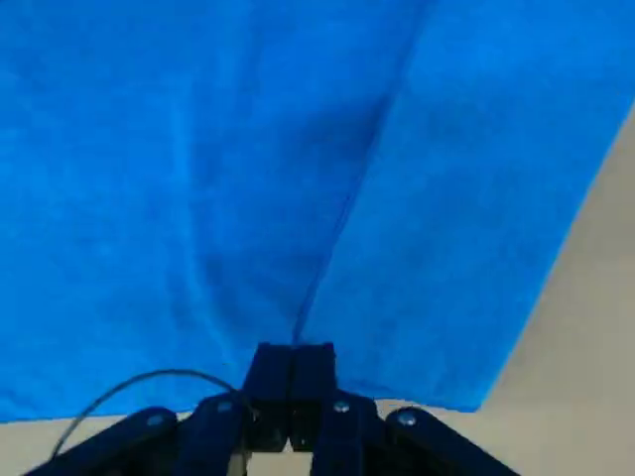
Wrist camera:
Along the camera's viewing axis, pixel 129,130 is 25 centimetres out.
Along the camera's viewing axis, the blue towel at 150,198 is 27 centimetres out.
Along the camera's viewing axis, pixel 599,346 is 29 centimetres out.
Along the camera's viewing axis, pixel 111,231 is 29 centimetres out.
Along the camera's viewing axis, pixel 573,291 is 27 centimetres out.
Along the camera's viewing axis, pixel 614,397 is 31 centimetres out.
